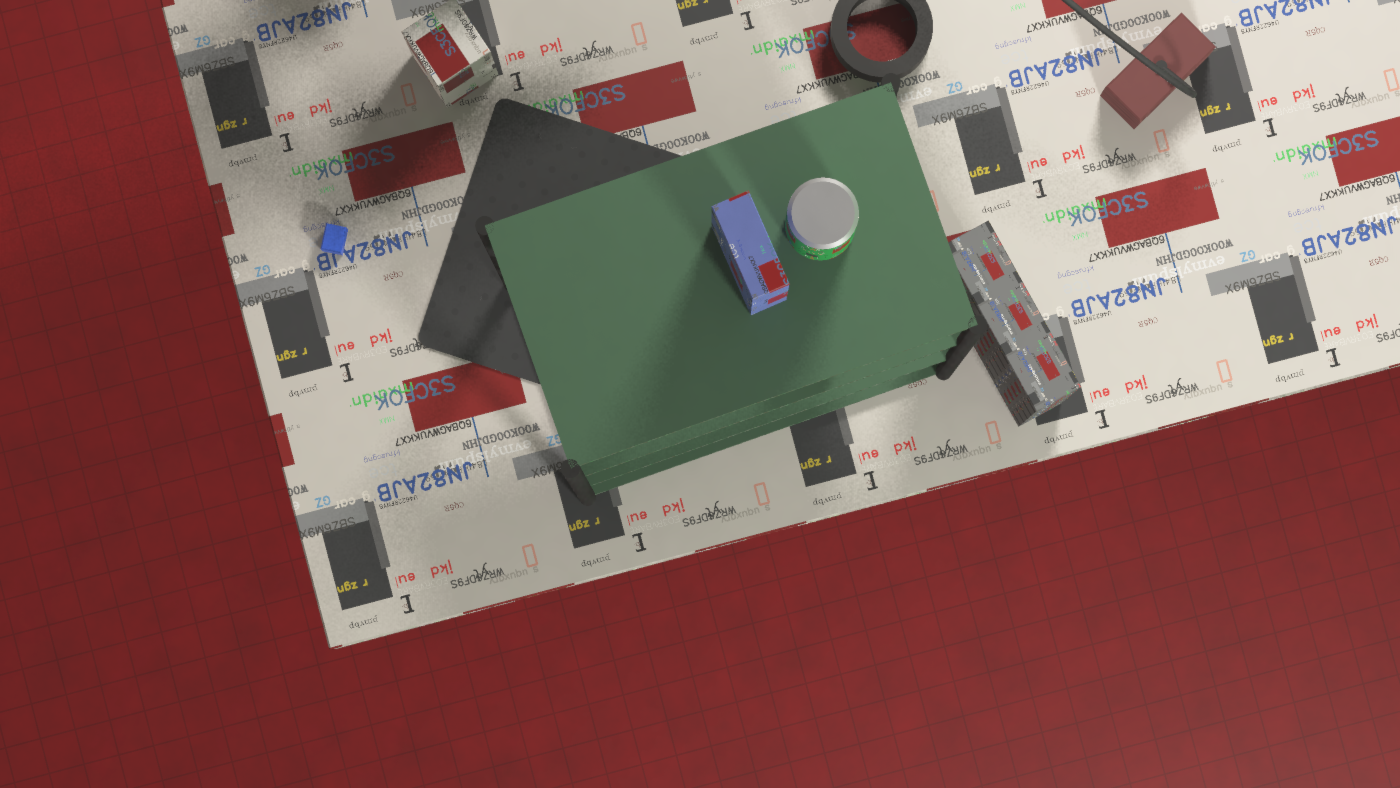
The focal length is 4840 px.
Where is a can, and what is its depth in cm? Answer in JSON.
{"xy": [821, 218], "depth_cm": 443.3}
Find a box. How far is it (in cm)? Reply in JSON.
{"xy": [1011, 328], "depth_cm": 493.1}
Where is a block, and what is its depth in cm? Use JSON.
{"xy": [334, 239], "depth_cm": 519.6}
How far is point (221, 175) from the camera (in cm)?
522.8
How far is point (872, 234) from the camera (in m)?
4.555
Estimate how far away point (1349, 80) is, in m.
5.232
